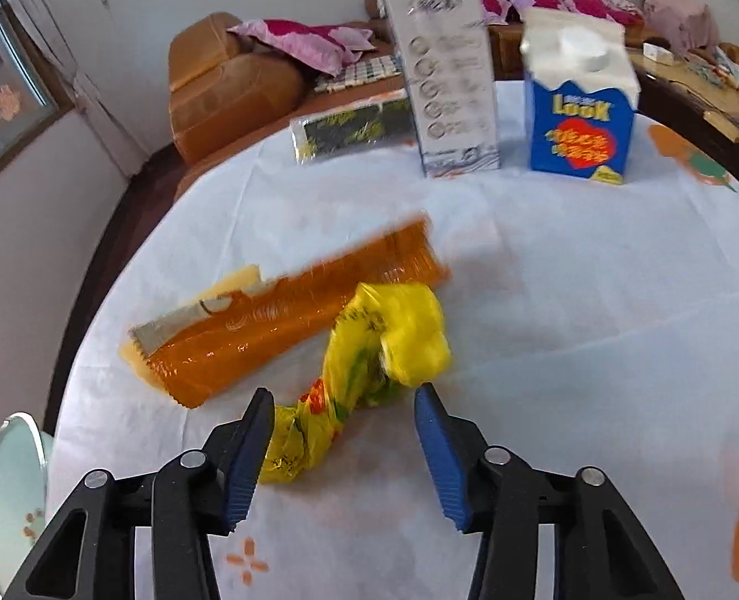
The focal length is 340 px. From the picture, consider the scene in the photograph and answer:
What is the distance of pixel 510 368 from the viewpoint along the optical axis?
134mm

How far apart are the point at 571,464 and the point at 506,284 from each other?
0.293 ft

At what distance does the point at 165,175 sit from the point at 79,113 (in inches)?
33.79

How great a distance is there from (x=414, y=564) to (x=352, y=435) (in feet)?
0.20

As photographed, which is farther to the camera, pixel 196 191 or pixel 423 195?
pixel 196 191

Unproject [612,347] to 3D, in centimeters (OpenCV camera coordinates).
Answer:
(11.1, 2.0, 12.5)

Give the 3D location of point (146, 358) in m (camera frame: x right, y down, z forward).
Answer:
(-0.094, 0.025, 0.122)

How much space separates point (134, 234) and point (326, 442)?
7.001 ft

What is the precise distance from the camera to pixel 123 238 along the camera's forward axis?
1.68m

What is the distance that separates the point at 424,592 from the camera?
8.8cm

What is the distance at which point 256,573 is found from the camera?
10.1 centimetres

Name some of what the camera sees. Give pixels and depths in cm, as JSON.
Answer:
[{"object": "orange wrapper", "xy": [289, 322], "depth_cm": 14.8}, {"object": "twisted yellow plastic bag", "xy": [372, 349], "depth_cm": 12.0}, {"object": "white carton", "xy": [450, 72], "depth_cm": 16.0}, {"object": "dark flat packet", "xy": [350, 130], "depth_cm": 24.9}, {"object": "white tablecloth", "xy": [593, 304], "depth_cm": 14.0}, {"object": "blue carton", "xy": [578, 106], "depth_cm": 15.5}]

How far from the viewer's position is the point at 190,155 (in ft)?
3.01

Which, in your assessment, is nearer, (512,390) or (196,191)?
(512,390)

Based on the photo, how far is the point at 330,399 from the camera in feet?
0.38

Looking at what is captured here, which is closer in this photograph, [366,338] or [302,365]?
[366,338]

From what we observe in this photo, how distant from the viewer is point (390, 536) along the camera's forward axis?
0.343 feet

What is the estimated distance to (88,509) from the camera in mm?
44
